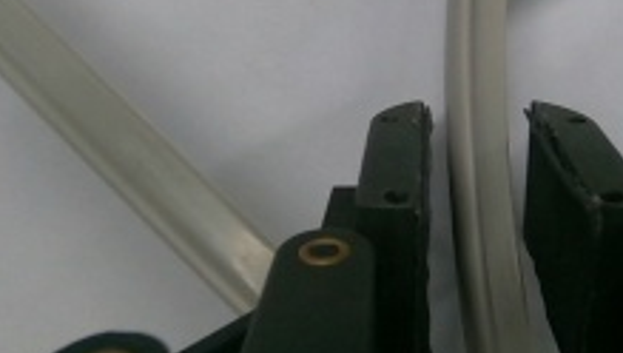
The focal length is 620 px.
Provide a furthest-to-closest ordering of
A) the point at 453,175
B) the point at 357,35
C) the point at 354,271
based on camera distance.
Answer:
the point at 357,35, the point at 453,175, the point at 354,271

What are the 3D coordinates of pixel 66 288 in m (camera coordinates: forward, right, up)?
(0.099, -0.035, -0.016)

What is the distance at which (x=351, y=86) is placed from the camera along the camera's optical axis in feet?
0.39

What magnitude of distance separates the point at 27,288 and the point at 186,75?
0.05 metres

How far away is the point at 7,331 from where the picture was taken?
0.325 ft

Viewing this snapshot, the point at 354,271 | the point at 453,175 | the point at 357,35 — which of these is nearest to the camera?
the point at 354,271

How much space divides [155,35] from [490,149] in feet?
0.23

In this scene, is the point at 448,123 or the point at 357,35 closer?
the point at 448,123

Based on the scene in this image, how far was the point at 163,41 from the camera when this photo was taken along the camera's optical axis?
0.409ft

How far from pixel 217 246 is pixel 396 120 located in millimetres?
32

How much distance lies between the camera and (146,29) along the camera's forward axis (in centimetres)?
12.6

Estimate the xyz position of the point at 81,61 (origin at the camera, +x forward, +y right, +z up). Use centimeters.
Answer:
(12.3, -4.3, 2.2)

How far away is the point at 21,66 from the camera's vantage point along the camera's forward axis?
11.2 cm

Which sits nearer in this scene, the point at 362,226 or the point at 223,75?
the point at 362,226

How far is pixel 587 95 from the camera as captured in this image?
0.369 ft

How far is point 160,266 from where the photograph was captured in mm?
98

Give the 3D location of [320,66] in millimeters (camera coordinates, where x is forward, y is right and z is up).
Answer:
(120, 2, 21)

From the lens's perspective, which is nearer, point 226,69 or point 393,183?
point 393,183

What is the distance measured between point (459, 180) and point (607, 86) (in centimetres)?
4.3

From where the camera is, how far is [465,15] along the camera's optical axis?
0.10 meters

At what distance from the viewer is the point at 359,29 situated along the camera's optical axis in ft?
0.40

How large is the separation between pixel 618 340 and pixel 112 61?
3.99 inches
